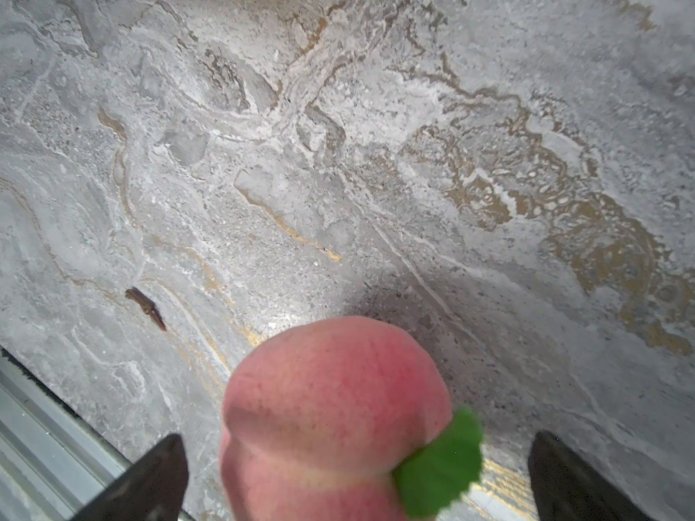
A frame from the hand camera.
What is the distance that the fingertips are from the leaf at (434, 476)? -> 28 mm
